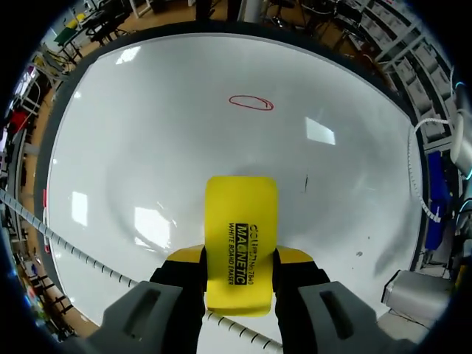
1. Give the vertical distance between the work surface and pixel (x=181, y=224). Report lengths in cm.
~0.0 centimetres
